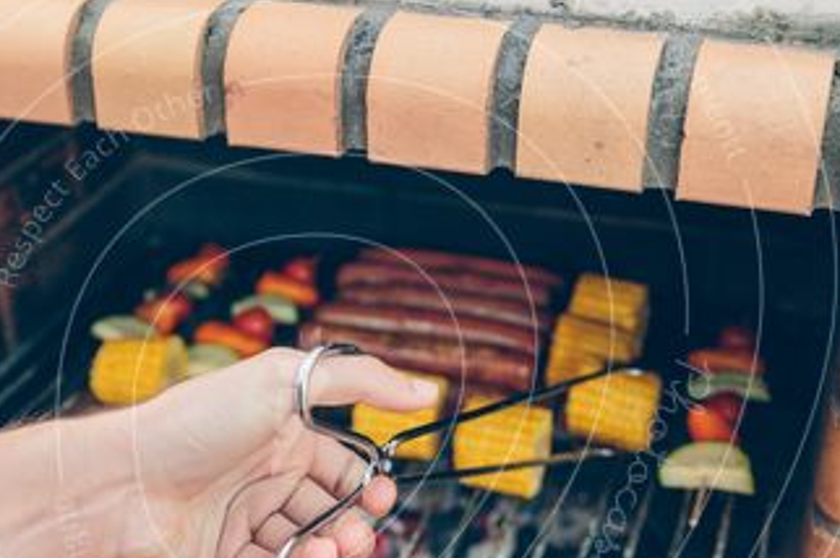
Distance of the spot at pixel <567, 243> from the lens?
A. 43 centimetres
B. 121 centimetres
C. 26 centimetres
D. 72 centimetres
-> B
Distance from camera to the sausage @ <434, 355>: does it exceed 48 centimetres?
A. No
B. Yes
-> B
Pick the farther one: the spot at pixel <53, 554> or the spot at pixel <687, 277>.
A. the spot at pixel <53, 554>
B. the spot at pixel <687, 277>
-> B
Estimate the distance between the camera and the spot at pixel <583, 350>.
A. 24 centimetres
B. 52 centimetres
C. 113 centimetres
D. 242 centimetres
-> C
